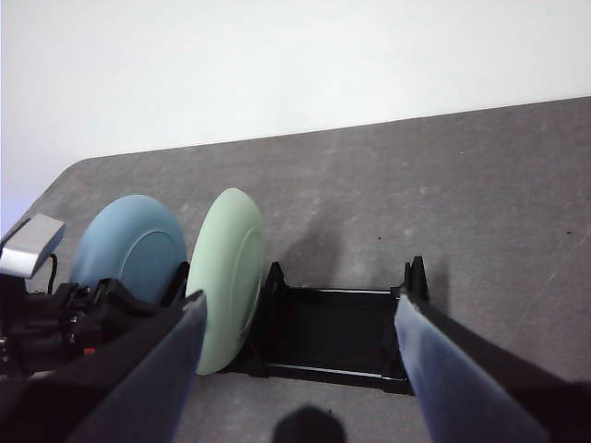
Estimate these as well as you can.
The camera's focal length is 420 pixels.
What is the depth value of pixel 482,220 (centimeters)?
Pixel 482,220 sits about 55.1 cm away.

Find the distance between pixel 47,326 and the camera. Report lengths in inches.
I'd say 14.3 in.

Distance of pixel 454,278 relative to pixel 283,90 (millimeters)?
Best guess: 480 mm.

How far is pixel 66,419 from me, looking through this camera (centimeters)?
I'd say 6.3 cm.

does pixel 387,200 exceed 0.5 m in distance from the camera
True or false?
True.

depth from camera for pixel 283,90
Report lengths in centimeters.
Roughly 79.0 cm from the viewpoint.

